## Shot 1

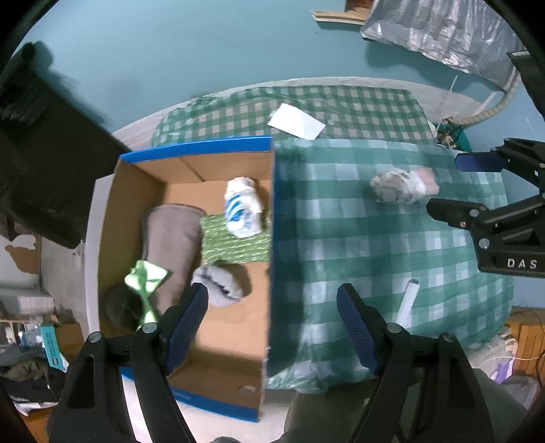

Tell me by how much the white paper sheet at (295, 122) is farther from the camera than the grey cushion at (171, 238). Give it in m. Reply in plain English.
Roughly 0.414 m.

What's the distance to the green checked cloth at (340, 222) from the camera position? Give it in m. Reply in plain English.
I'd say 0.292 m.

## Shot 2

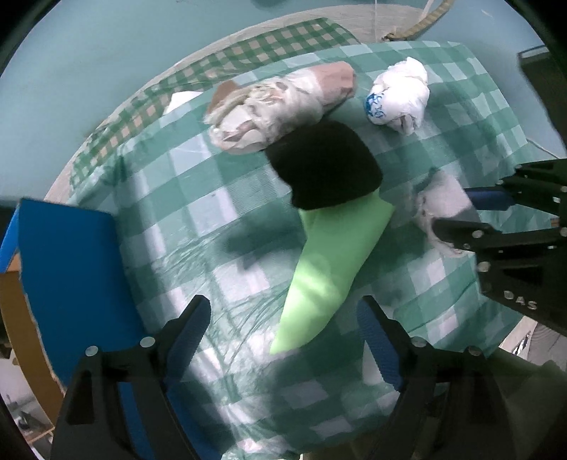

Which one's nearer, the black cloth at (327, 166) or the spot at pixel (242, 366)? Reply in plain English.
The closer one is the black cloth at (327, 166).

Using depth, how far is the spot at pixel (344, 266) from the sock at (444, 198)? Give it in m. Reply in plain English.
roughly 0.096 m

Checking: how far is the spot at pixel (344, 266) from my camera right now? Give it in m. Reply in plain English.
It's roughly 0.144 m from the lens.

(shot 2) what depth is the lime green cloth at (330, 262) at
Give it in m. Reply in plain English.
Roughly 0.145 m.

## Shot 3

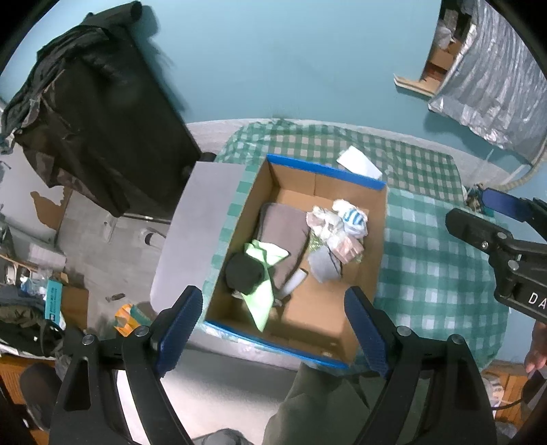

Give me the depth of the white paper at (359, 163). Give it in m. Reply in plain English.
It's 0.833 m away.

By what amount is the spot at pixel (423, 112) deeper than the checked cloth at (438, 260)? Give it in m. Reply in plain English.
The spot at pixel (423, 112) sits 0.280 m further back.

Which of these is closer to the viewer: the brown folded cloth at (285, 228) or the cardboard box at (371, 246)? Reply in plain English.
The cardboard box is nearer the lens.

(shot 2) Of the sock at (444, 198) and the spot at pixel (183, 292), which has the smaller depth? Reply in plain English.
It's the sock at (444, 198).

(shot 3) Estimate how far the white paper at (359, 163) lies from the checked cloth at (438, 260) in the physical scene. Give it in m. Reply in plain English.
The distance is about 0.592 m.

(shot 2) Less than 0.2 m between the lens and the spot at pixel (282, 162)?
Yes

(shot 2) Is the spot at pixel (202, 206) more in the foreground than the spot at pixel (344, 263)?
No

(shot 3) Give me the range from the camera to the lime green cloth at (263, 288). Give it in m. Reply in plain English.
About 0.327 m from the camera.

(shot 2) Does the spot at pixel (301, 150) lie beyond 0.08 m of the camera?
Yes

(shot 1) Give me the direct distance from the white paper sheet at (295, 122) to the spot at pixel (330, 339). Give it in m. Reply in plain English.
Just about 0.699 m.

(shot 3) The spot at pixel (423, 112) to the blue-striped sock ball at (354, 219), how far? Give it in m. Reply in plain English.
Roughly 0.786 m in a straight line.

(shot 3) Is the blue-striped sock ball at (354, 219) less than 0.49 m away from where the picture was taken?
Yes

